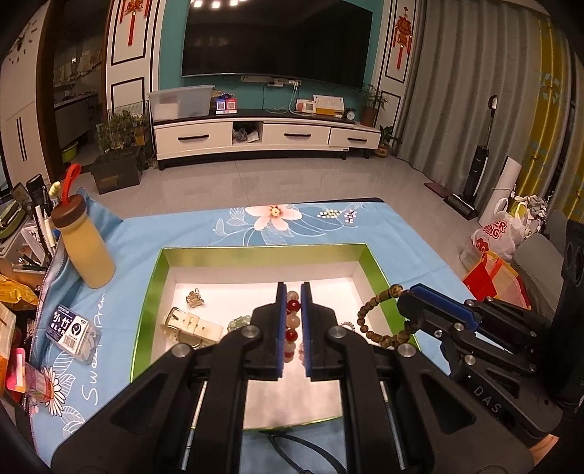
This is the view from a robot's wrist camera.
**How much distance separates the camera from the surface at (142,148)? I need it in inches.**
55.0in

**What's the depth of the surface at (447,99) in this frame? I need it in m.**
1.597m

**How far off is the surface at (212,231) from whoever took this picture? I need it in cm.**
39.4cm

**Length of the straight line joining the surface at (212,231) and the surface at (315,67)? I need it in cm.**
194.7cm

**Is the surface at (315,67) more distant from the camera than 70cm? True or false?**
true

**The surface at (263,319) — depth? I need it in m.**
0.090m

